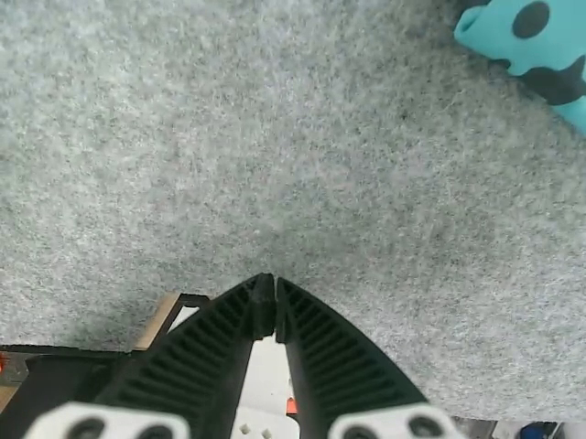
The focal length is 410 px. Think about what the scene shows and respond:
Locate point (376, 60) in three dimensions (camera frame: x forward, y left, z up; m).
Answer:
(0.161, -0.034, 0.060)

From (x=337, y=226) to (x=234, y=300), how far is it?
0.305 feet

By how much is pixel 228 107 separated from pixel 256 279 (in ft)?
0.261

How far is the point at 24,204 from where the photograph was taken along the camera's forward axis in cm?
20.8

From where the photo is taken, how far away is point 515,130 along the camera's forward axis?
0.561 ft

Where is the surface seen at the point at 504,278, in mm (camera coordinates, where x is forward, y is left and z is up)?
(211, -109, -31)

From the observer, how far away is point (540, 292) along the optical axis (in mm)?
215

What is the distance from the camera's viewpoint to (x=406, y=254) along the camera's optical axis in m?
0.207

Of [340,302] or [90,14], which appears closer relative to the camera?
[90,14]

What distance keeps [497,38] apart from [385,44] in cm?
3.9

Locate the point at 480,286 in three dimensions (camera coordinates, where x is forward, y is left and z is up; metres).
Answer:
(0.215, -0.098, -0.036)

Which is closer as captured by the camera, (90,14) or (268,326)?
(268,326)

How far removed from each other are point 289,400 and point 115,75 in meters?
0.180

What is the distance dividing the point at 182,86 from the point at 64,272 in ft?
0.428

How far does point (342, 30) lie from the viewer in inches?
6.13

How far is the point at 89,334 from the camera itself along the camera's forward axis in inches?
10.09

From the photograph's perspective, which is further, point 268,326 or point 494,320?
point 494,320

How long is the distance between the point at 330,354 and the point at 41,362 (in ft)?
0.792

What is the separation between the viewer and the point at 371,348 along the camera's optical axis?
97 mm

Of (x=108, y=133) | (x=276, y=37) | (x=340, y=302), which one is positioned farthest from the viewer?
(x=340, y=302)

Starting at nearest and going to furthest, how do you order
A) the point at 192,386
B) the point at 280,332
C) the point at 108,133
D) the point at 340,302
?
1. the point at 192,386
2. the point at 280,332
3. the point at 108,133
4. the point at 340,302

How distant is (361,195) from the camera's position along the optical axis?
192 mm

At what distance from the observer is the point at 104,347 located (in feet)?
0.861
